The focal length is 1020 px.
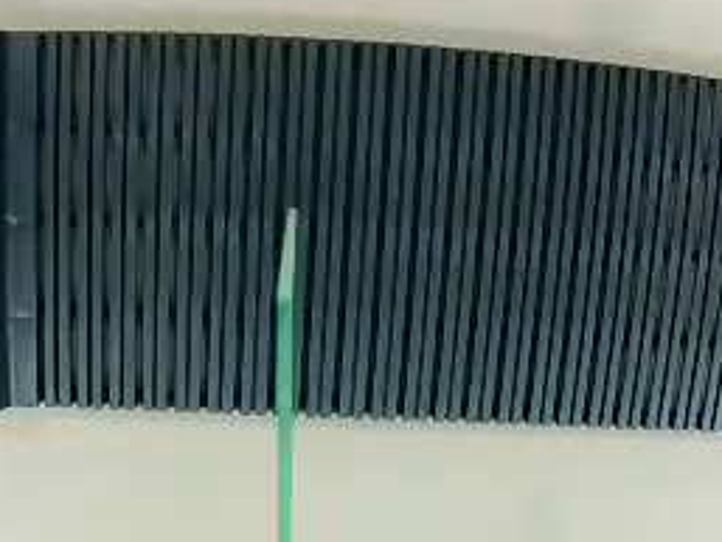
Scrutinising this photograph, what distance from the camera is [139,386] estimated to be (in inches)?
18.46

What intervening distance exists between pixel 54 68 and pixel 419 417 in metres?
0.24

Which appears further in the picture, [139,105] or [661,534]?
[661,534]

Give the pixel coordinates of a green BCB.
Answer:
[287, 391]

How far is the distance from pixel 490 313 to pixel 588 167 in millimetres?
85

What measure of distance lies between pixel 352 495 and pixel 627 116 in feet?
0.77

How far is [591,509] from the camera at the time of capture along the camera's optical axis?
52.5cm

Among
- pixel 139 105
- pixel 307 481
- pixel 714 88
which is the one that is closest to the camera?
pixel 139 105

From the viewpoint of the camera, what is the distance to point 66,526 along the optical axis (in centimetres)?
49.6

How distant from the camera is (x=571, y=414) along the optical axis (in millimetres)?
493

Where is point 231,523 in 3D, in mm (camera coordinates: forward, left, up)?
(505, 66, -131)

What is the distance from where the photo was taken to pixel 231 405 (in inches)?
18.66

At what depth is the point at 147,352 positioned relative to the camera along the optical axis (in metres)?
0.46

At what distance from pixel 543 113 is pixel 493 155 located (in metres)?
0.03

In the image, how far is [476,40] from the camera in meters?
0.48

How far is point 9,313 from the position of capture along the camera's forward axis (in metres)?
0.45

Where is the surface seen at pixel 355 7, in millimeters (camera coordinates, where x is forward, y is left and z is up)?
(471, 1, 127)

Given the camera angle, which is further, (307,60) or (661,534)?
(661,534)

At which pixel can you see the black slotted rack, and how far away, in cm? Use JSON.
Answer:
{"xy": [546, 251], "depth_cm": 47.7}
